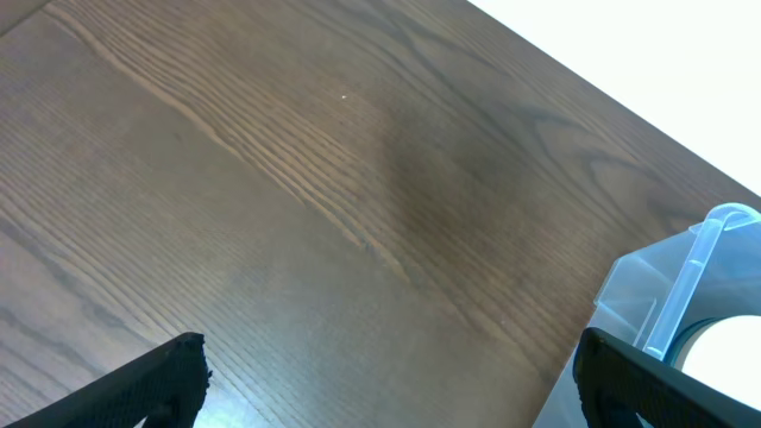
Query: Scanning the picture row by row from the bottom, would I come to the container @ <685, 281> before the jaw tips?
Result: No.
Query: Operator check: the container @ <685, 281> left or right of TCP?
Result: Right, as far as I can tell.
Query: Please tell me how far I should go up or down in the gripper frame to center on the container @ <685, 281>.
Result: Move the gripper 0.10m down.
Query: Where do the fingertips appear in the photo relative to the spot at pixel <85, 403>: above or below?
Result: The fingertips appear above the spot at pixel <85, 403> in the photo.
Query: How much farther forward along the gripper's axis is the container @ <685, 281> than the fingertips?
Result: Approximately 0.17m.
